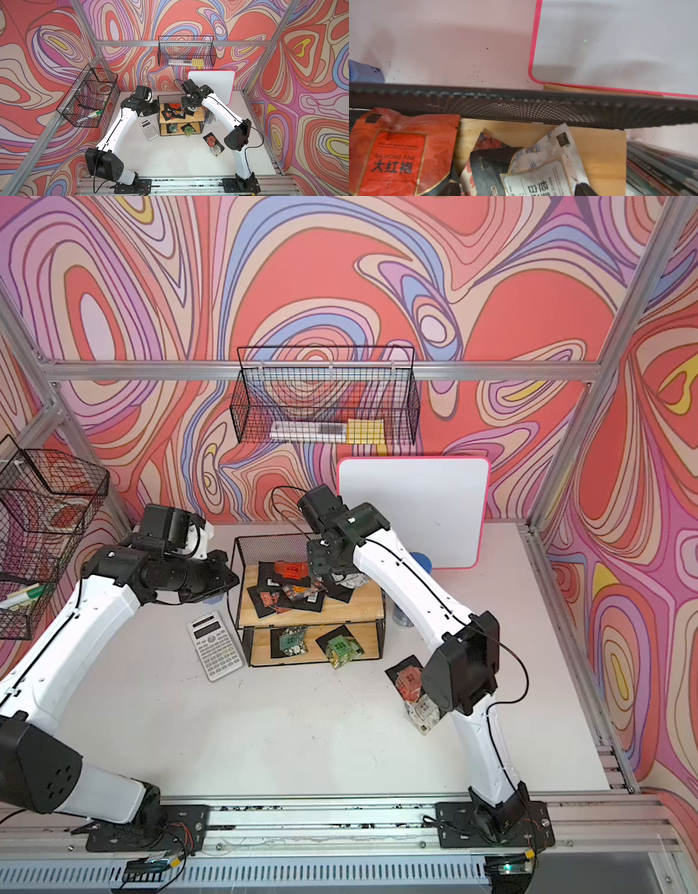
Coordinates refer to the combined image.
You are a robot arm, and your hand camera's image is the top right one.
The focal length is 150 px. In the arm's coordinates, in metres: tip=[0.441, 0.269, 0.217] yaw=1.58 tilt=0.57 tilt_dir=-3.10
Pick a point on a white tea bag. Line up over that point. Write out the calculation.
White tea bag: pixel (541, 191)
Where the gripper would land: (523, 180)
Gap right in the image ≈ 0.013 m
Gap up in the image ≈ -0.007 m
Image right, in the arm's axes = (cos(yaw), sin(yaw)) = (cos(1.58), sin(1.58)) = (-0.009, 1.000)
Image up, in the arm's axes = (-sin(yaw), cos(yaw)) = (-1.000, -0.009)
Move = gap right * image right + gap up * image up = 0.013 * (-0.009, 1.000) + (-0.007) * (-1.000, -0.009) = (0.007, 0.013) m
New position = tip + move = (0.441, 0.269) + (0.007, 0.013) = (0.448, 0.282) m
Length of the move = sqrt(0.007^2 + 0.013^2) = 0.015 m
Lined up already (within 0.02 m)? 0.015 < 0.02, so yes
